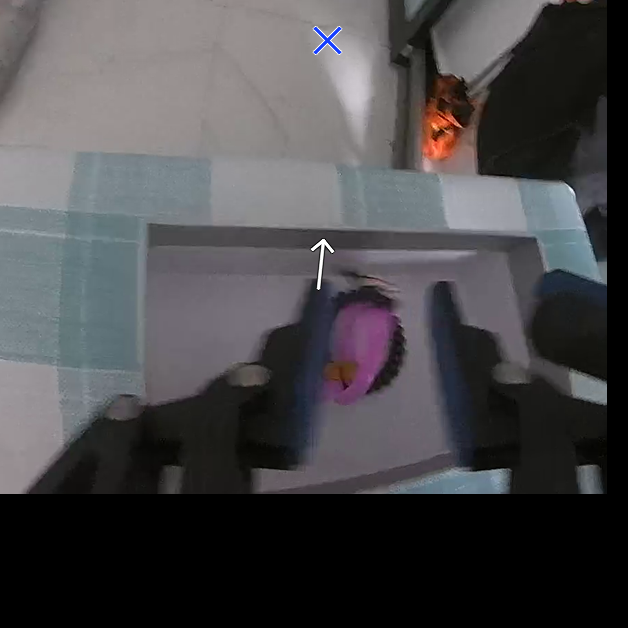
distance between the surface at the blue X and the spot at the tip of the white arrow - 0.849 meters
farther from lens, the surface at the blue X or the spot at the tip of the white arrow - the surface at the blue X
